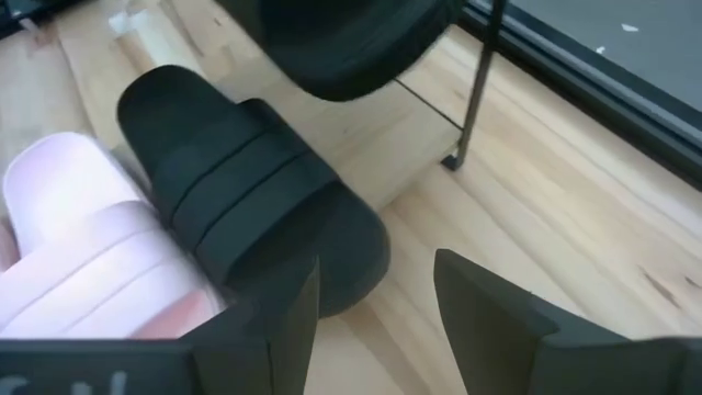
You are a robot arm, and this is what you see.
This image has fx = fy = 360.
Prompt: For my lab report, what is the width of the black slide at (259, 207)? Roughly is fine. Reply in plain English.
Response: The span of the black slide at (259, 207) from edge to edge is 9 cm.

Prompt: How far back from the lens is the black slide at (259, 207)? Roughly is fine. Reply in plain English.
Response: The black slide at (259, 207) sits 19 cm from the camera.

